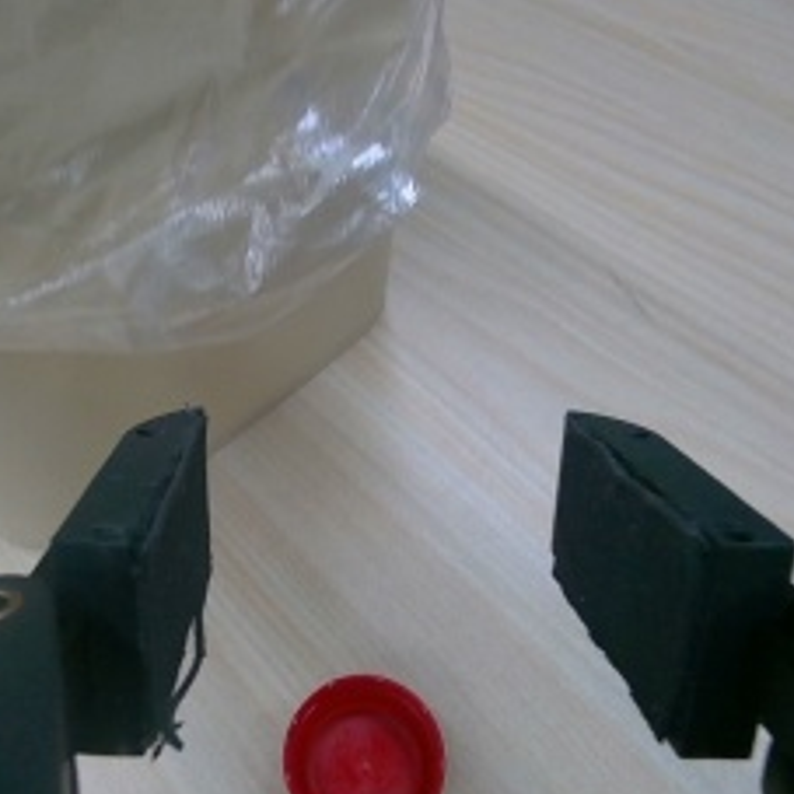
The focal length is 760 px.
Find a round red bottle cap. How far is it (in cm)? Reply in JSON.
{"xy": [362, 750], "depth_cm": 16.1}
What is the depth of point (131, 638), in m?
0.07
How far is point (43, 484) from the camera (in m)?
0.17
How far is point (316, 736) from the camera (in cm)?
16.2
